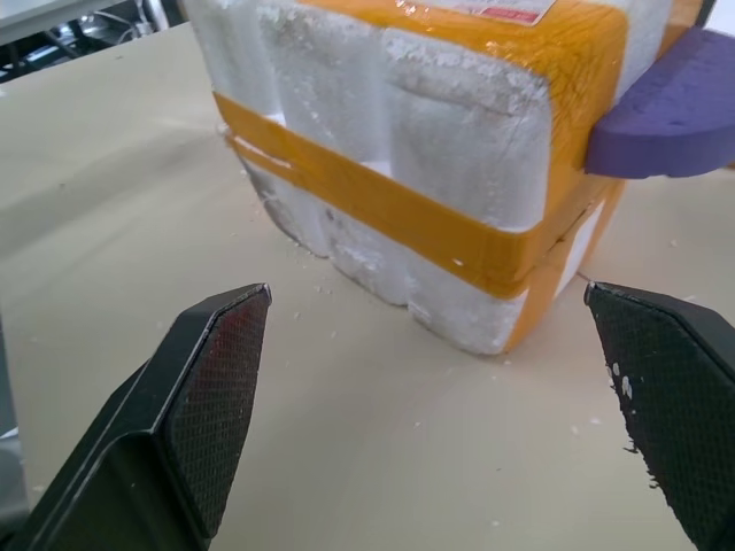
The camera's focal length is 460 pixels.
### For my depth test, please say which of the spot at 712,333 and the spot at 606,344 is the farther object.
The spot at 606,344

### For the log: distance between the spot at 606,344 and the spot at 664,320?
0.8 in

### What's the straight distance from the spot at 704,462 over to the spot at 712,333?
0.8 in

